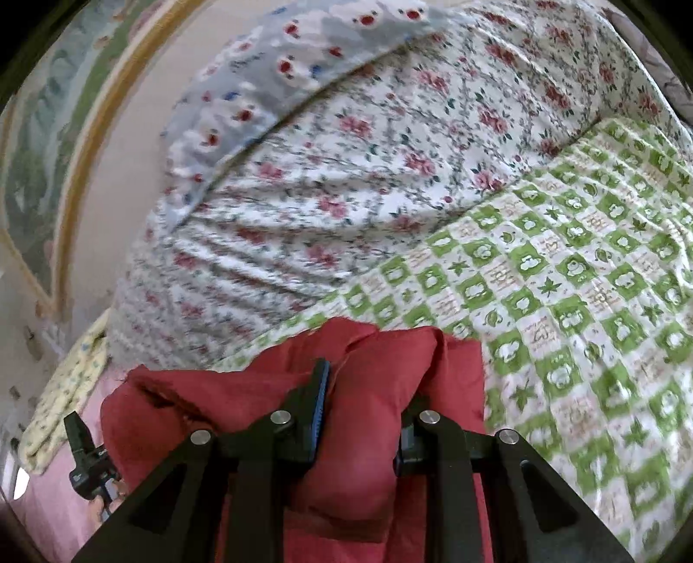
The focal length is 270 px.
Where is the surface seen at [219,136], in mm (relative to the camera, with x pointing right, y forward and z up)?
(-204, 321, 248)

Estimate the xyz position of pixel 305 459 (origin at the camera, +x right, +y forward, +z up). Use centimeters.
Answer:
(-1.3, 6.6, -4.7)

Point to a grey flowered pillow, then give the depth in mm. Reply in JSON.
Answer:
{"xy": [259, 87], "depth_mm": 282}

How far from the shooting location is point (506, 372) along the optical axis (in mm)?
220

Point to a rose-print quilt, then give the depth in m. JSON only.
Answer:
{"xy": [346, 173], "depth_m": 0.359}

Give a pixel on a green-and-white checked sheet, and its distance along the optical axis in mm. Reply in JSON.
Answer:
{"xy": [563, 282], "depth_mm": 224}

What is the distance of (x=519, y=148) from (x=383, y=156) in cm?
22.2

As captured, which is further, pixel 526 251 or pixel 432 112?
pixel 432 112

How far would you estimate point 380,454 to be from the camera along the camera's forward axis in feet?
0.23

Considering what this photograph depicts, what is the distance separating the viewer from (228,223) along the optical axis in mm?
391

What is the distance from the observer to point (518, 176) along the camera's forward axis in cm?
32.6

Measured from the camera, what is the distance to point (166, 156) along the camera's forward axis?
34.3 centimetres

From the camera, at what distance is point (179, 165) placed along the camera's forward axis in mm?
340

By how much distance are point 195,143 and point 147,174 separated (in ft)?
1.17

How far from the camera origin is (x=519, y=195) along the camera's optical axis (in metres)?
0.31

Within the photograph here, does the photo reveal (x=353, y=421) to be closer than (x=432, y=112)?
Yes

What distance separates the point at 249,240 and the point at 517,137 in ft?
1.52

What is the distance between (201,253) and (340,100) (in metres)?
0.34

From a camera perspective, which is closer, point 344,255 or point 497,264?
point 497,264

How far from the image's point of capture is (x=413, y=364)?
10.6 cm
